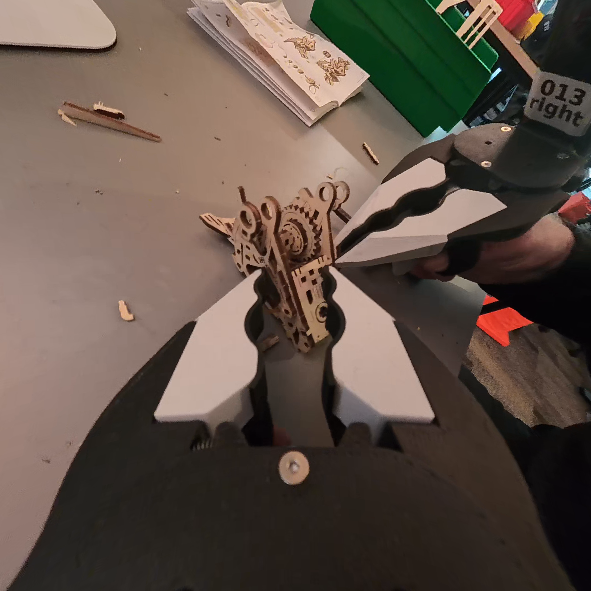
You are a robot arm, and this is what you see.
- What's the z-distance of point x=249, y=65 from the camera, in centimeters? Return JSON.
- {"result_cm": 26.0}
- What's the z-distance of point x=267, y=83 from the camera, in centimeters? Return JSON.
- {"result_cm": 26.4}
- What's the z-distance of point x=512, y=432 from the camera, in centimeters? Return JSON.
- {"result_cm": 22.4}
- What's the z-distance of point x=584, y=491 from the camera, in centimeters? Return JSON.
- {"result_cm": 16.4}
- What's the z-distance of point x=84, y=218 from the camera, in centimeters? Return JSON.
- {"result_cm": 13.9}
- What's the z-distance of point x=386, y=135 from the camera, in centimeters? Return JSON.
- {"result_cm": 35.4}
